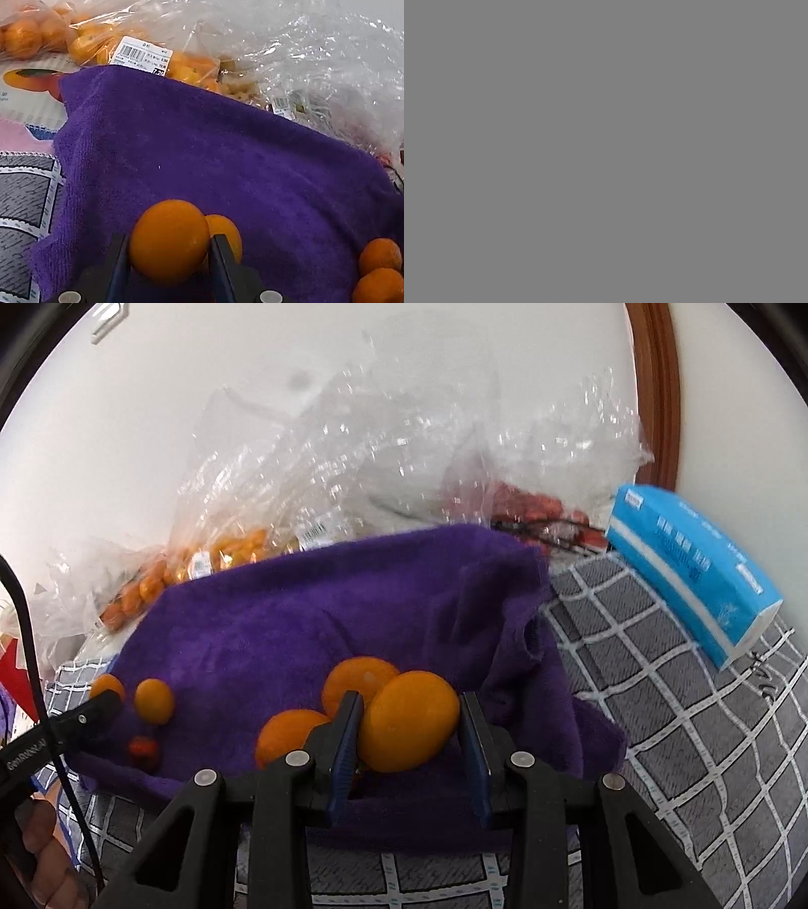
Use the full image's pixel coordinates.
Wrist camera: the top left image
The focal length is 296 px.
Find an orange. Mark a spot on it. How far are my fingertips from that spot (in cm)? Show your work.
Where the fingertips would meet: pixel (168, 245), depth ≈ 13.1 cm
Orange: pixel (168, 242), depth ≈ 10.6 cm
Ahead = object depth - fingertip depth = 10.6 - 13.1 = -2.5 cm
Right of the fingertips ≈ 0.0 cm
Down from the fingertips ≈ -0.8 cm
Total distance = √(ahead² + right² + down²) = √((-2.5)² + 0.0² + (-0.8)²) = 2.6 cm
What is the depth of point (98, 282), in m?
0.09
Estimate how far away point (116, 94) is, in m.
0.20
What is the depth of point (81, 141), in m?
0.15
